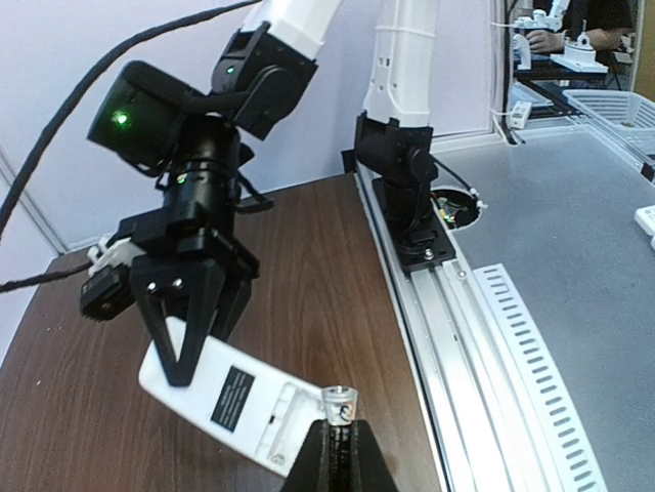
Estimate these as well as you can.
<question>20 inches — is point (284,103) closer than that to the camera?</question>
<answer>yep</answer>
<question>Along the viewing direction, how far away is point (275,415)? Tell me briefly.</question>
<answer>Estimated at 6.7 inches.</answer>
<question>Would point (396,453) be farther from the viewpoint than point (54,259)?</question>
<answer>nope</answer>
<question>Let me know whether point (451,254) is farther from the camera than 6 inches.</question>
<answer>yep</answer>
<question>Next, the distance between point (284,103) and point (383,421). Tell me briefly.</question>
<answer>10.8 inches or so.</answer>
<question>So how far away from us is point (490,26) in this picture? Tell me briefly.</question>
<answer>About 18.1 inches from the camera.</answer>
